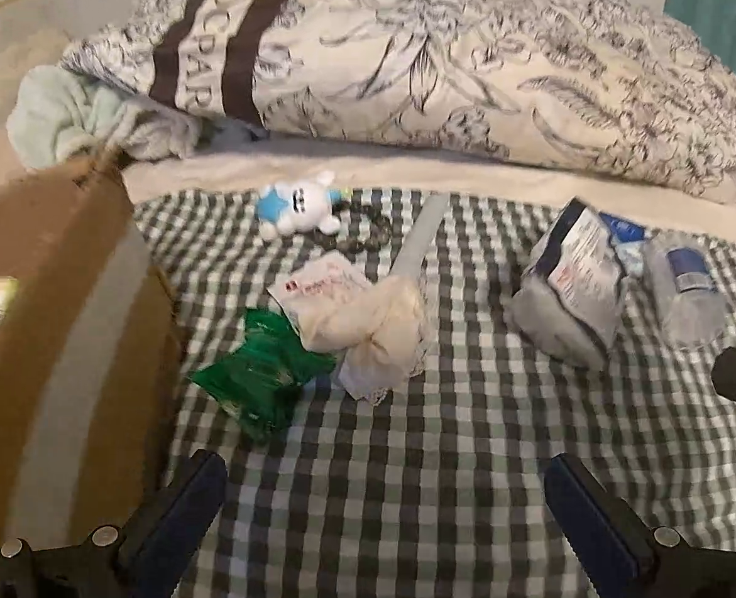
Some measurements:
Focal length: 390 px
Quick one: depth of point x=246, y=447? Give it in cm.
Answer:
around 19.7 cm
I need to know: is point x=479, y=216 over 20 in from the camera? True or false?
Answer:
false
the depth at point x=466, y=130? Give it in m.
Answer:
around 0.361 m
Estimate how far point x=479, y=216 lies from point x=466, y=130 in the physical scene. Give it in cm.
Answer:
around 9.7 cm
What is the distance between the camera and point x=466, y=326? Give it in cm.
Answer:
around 25.7 cm
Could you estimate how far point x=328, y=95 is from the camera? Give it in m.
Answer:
around 0.343 m
